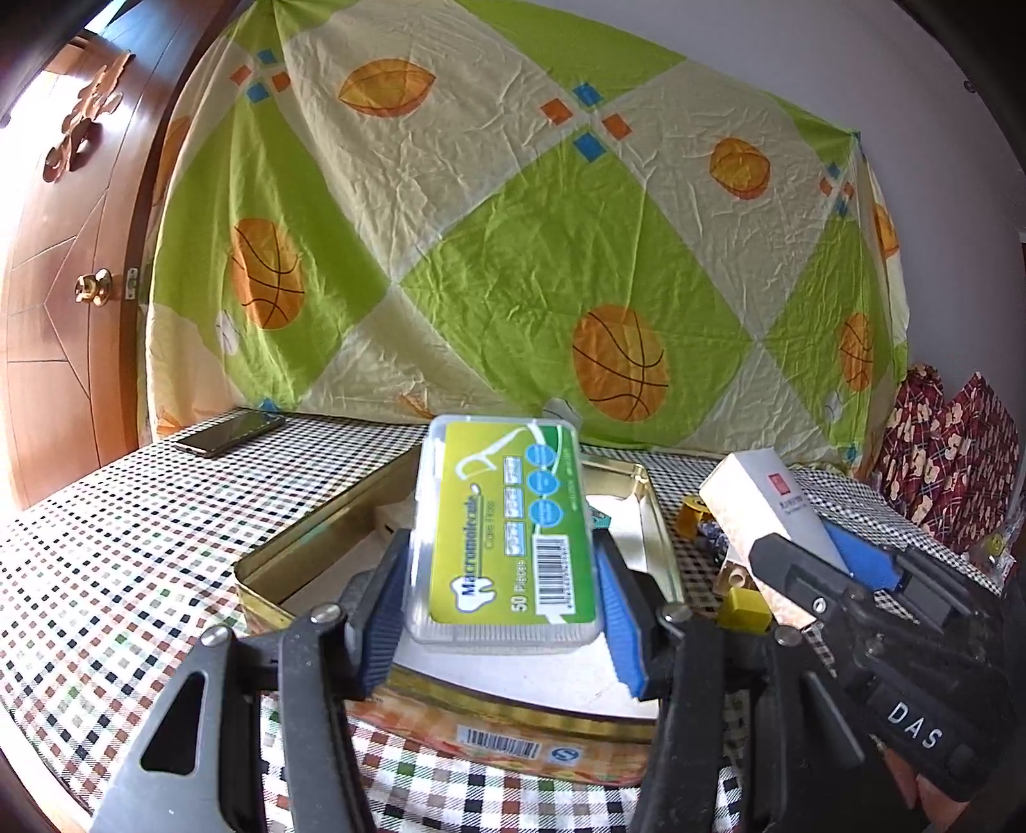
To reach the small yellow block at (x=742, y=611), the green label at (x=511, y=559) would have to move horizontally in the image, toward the right.
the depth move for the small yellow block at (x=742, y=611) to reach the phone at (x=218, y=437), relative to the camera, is farther
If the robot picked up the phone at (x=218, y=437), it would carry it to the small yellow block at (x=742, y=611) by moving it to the right in the frame.
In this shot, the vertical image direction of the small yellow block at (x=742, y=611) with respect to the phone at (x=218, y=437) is down.
